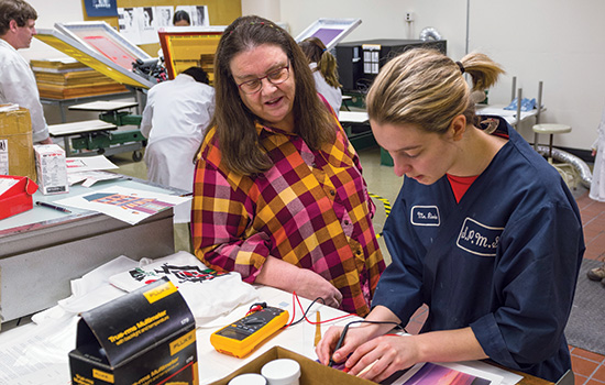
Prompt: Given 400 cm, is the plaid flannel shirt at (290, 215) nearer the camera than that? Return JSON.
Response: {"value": true}

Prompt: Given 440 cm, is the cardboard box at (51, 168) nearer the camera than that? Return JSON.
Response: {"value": true}

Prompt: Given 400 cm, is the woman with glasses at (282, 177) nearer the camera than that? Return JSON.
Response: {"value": true}

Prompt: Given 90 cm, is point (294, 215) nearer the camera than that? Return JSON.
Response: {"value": false}

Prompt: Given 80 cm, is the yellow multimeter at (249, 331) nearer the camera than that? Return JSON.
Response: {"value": false}

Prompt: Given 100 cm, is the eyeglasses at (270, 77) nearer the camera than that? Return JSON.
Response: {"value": false}

